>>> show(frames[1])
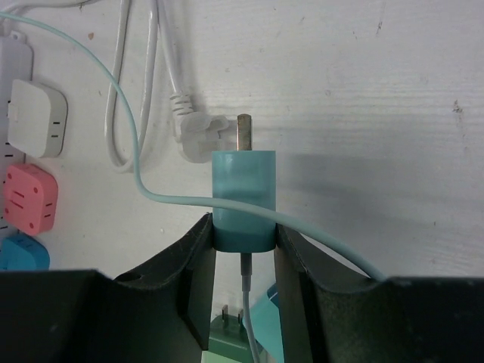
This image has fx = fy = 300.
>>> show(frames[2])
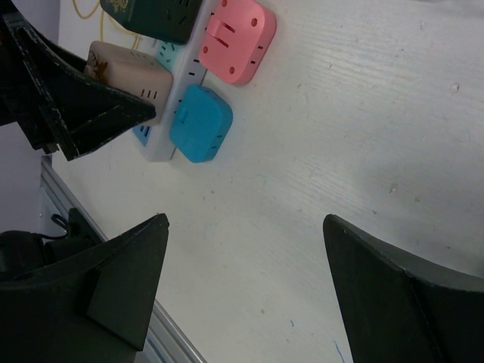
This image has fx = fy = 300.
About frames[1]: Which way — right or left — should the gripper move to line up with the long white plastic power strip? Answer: Left
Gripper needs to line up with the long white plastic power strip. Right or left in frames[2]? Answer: Left
